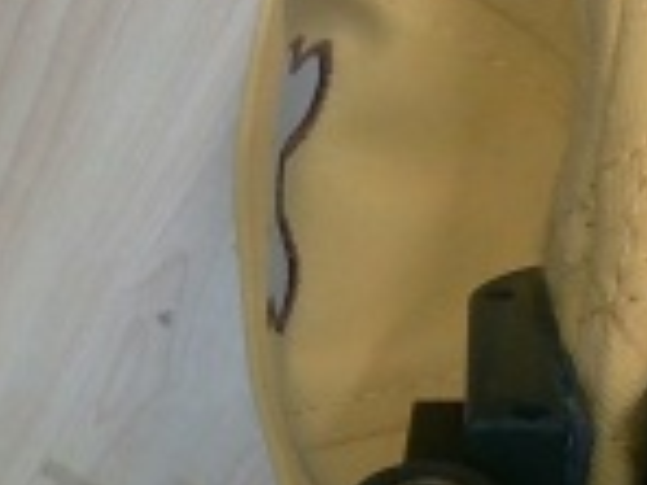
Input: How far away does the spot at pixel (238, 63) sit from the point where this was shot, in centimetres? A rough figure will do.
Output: Around 31 cm.
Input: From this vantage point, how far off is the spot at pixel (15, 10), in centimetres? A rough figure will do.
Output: Approximately 34 cm.
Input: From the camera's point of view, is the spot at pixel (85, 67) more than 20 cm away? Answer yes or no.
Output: yes
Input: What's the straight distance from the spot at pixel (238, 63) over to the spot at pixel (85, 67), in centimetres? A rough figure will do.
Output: That's roughly 5 cm.
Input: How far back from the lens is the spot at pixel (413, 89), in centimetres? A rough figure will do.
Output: Maybe 15 cm.
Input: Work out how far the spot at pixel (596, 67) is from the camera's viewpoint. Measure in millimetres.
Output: 87 mm.
